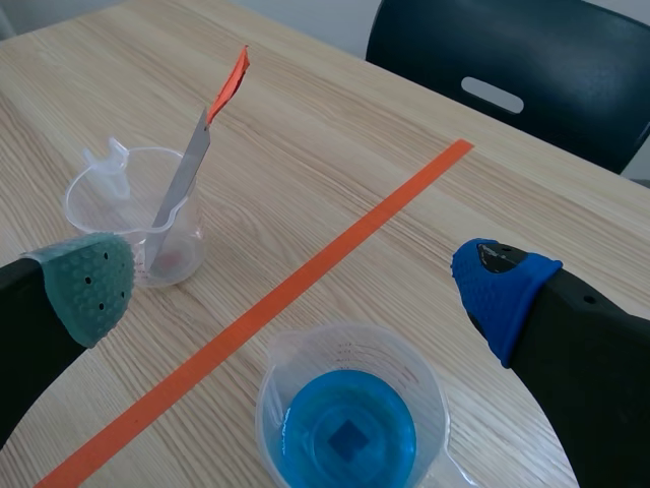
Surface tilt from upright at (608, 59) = 35 degrees
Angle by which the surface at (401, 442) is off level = 24 degrees
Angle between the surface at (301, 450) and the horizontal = 19 degrees
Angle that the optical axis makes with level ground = 52 degrees
